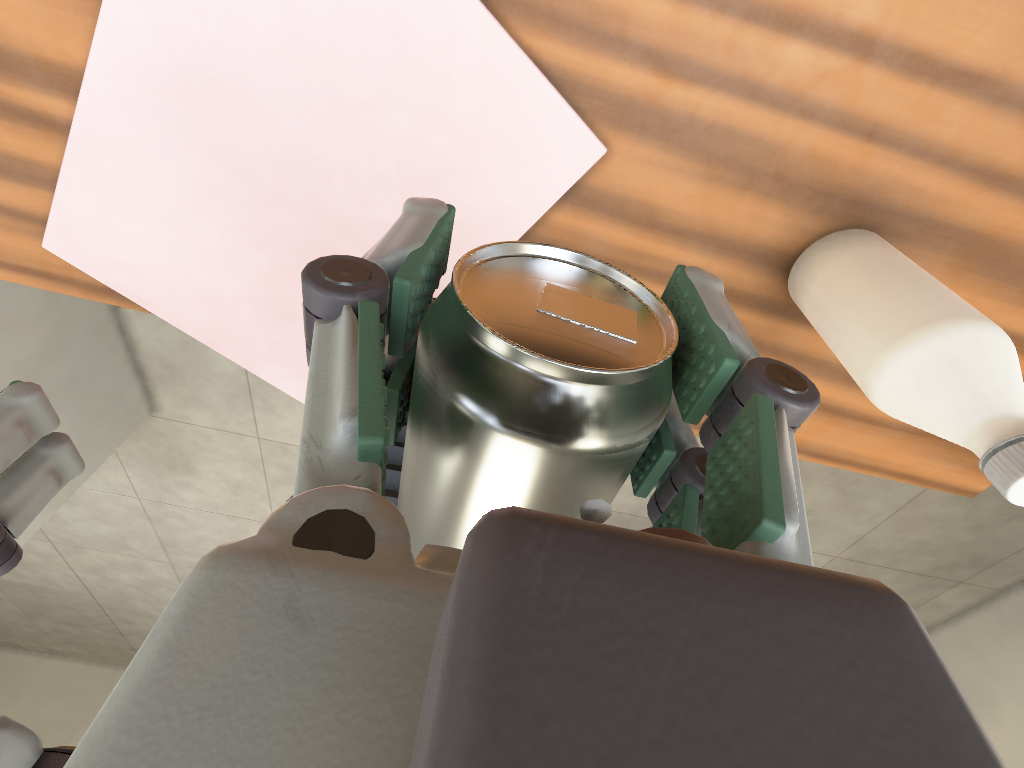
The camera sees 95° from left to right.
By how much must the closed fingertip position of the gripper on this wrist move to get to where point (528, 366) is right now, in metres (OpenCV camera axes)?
(-0.006, 0.010, -0.044)

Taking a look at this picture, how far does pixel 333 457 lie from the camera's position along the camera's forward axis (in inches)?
2.48

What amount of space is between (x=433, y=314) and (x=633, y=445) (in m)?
0.054

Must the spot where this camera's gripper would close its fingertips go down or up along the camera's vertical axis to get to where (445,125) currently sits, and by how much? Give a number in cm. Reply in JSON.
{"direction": "up", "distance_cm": 16.9}

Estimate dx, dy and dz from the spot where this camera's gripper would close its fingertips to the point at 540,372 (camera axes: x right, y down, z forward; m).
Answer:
(-0.004, 0.011, -0.044)

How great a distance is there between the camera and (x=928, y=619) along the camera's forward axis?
2.254m

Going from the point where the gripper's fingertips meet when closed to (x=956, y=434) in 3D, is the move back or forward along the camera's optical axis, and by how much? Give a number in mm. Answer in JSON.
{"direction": "forward", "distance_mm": 112}

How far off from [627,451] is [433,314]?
0.178 ft

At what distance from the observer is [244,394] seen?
5.343ft

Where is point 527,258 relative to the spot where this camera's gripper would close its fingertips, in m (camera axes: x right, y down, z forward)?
(-0.005, -0.020, -0.009)

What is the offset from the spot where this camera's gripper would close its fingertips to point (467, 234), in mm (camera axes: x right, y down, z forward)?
(-45, -108, 246)

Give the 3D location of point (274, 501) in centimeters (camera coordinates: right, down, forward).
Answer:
(-103.3, 51.1, 203.5)

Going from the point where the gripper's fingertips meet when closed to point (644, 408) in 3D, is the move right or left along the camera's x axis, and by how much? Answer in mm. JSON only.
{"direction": "right", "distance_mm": 19}

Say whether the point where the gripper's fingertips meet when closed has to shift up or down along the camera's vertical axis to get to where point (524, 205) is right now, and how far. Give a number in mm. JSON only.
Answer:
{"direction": "up", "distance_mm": 125}

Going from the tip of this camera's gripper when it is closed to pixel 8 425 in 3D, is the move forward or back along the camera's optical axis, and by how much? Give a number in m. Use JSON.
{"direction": "forward", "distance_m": 0.040}

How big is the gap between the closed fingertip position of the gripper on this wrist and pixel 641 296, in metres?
0.029

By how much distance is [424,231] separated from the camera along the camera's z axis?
4.32 inches

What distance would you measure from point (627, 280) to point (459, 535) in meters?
0.081

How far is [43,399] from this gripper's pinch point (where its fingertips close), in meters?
0.205

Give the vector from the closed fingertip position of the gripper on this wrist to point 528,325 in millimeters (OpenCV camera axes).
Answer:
(-6, 1, -33)
